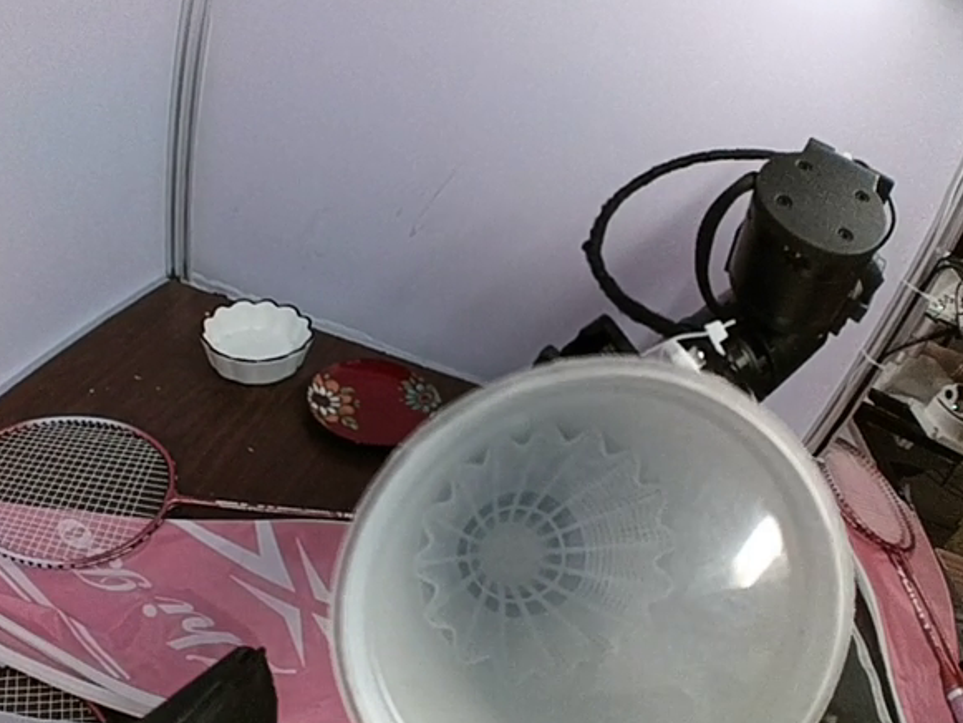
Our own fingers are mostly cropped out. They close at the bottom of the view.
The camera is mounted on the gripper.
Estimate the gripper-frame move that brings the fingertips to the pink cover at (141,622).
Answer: Go 266 mm to the left, 201 mm down and 171 mm forward.
